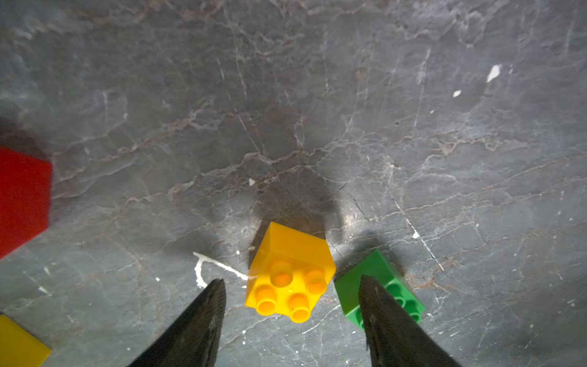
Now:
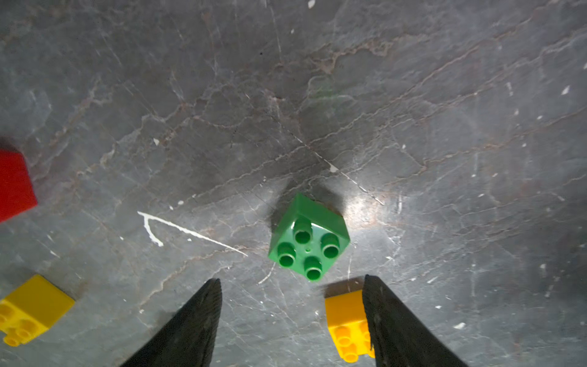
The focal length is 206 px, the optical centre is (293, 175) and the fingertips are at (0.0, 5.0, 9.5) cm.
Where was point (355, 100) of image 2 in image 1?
[457, 181]
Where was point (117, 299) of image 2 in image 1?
[118, 348]
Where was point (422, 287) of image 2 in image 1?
[444, 340]
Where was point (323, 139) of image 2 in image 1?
[418, 209]
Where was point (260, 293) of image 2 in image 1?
[299, 343]
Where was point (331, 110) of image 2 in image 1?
[435, 185]
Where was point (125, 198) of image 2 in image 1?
[183, 235]
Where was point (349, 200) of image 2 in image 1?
[418, 264]
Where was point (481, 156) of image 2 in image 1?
[525, 241]
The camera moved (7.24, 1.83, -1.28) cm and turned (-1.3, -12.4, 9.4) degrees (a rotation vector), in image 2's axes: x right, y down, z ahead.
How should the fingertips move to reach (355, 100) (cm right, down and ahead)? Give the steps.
Same point in image 1: (457, 181)
Lens distortion: small
With the camera's turn undone = (457, 181) rotated by (1.3, 12.4, -9.4) degrees = (545, 140)
Parallax in x = 545 - 355 = 190 px
Pixels from centre = 545 - 293 = 252 px
Depth = (focal length · move right - pixels from centre · move ahead) / parallax = (206 · 7.24 - 252 · (-1.28)) / 190 = (1491.44 - (-322.56)) / 190 = 1814 / 190 = 9.5 cm
Right of the camera ≈ 2.9 cm
Down from the camera ≈ -3.2 cm
From the fingertips = (right, down, depth) - fingertips = (2.9, -3.2, 9.5) - (0.0, 5.0, 9.5) = (2.9, -8.2, 0.0) cm
Would closing now pinch that exact spot? no
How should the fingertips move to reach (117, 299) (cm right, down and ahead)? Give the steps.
Same point in image 1: (118, 348)
Lens distortion: small
With the camera's turn undone = (118, 348) rotated by (1.3, 12.4, -9.4) degrees = (210, 339)
Parallax in x = 210 - 117 = 93 px
Pixels from centre = 210 - 293 = -83 px
Depth = (focal length · move right - pixels from centre · move ahead) / parallax = (206 · 7.24 - (-83) · (-1.28)) / 93 = (1491.44 - 106.24) / 93 = 1385.2 / 93 = 14.9 cm
Right of the camera ≈ -12.8 cm
Down from the camera ≈ 8.5 cm
From the fingertips = (right, down, depth) - fingertips = (-12.8, 8.5, 14.9) - (0.0, 5.0, 9.5) = (-12.8, 3.5, 5.4) cm
Would closing now pinch that exact spot? no
